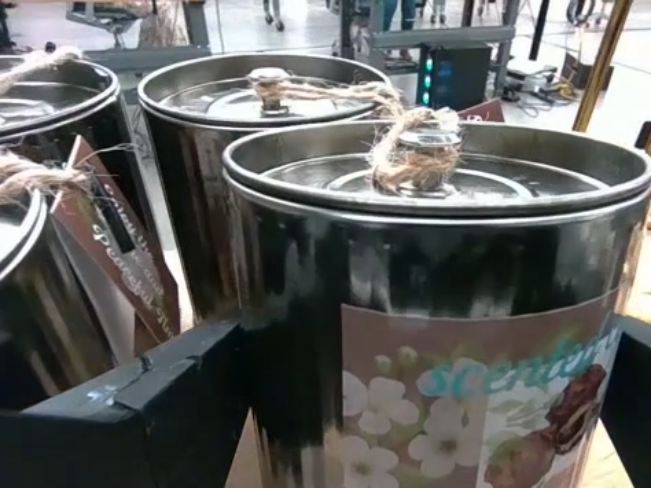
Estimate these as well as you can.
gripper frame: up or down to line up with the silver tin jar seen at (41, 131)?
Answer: up
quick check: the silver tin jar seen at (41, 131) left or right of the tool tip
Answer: left
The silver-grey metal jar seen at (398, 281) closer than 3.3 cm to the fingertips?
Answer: No
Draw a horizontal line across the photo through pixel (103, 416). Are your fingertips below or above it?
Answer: Above
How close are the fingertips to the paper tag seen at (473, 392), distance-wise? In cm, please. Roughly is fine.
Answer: 4
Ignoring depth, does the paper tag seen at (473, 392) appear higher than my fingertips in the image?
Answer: No
